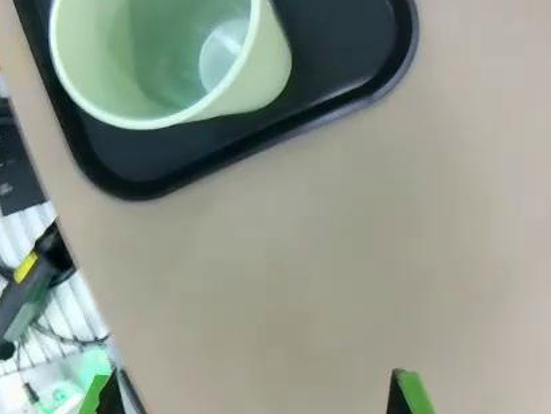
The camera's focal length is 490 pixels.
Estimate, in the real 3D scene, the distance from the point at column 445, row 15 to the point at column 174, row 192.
8.9 inches
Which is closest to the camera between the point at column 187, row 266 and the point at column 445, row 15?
the point at column 445, row 15
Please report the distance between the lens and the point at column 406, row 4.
11.3 inches
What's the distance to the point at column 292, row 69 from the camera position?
12.5 inches
